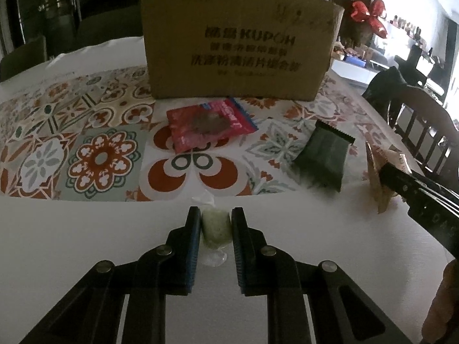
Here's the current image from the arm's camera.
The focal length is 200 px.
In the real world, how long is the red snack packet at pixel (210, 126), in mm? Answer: About 77 millimeters
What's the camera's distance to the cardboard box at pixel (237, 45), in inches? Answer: About 7.5 inches
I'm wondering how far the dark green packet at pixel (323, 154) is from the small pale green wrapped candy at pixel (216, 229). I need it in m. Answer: About 0.131 meters
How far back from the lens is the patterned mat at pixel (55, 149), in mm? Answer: About 179 millimeters
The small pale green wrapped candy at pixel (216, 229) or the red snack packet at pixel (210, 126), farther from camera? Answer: The red snack packet
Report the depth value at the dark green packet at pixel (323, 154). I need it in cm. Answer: About 17.4 centimeters
